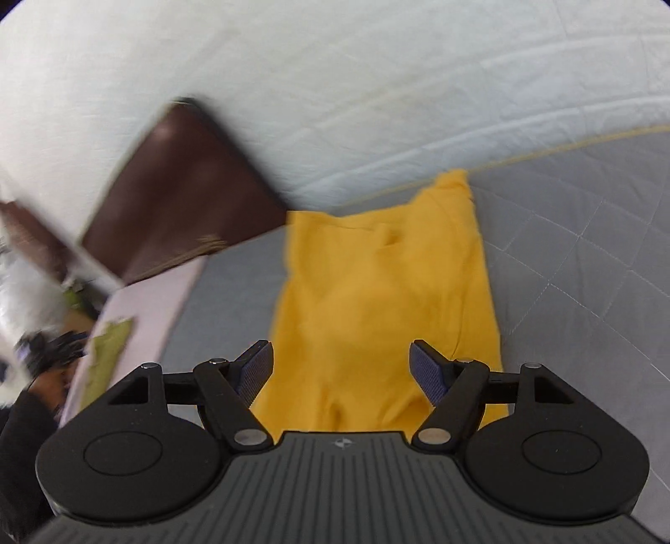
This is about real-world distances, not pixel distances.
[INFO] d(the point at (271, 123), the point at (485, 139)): 0.241 metres
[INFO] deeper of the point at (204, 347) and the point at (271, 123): the point at (204, 347)
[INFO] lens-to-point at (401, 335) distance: 0.223 metres
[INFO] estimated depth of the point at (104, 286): 1.014 metres
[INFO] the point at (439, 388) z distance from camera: 0.096 metres
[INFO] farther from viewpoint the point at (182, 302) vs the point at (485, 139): the point at (182, 302)
